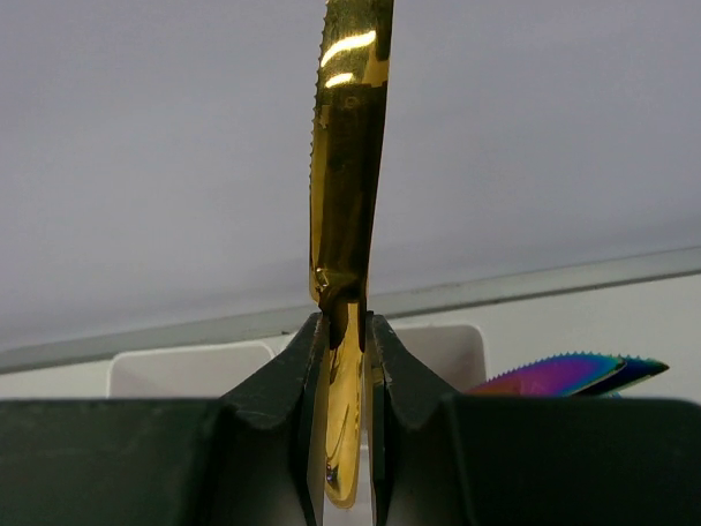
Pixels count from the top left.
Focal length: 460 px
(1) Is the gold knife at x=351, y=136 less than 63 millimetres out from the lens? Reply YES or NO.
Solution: NO
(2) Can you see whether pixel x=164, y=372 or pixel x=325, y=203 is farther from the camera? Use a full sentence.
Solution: Given pixel x=164, y=372 and pixel x=325, y=203, the farther one from the lens is pixel x=164, y=372.
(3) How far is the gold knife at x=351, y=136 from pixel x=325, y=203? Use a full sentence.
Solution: Going straight from the gold knife at x=351, y=136 to pixel x=325, y=203 covers 20 millimetres.
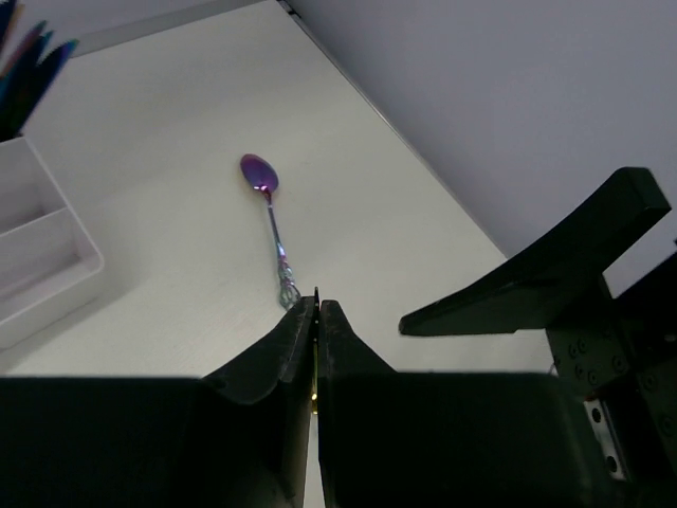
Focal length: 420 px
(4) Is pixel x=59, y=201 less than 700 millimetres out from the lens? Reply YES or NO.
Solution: YES
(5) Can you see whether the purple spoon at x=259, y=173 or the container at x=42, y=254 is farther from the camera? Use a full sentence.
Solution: Given the purple spoon at x=259, y=173 and the container at x=42, y=254, the farther one from the lens is the purple spoon.
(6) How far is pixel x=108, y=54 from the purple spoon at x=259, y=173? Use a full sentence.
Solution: Going straight from pixel x=108, y=54 to the purple spoon at x=259, y=173 covers 217 millimetres.
